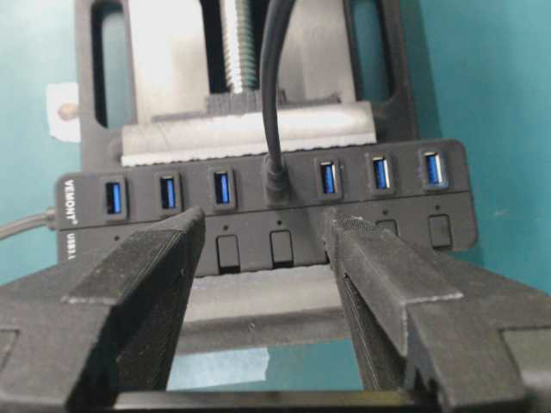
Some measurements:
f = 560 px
Would the fixed hub seen at x=259, y=250 be more than 500 millimetres from the camera in this shot? True or false? false
The fixed hub seen at x=259, y=250 is how far from pixel x=485, y=182? I need it in mm. 134
Quick one: pixel x=272, y=82 nearer the lens than the USB seen at x=275, y=183? True or false? true
Report the depth value at pixel x=530, y=46. I need it in mm. 296
Report the depth value at pixel x=512, y=94. I need it in mm. 291
In this picture, how far from the camera is pixel x=485, y=182? I need it in mm. 284
How far is pixel x=528, y=86 from me, looking through this camera? I need it in mm. 292
Roughly how far is the USB seen at x=275, y=183 from pixel x=142, y=116 in the actual scene? I need it in mm. 84
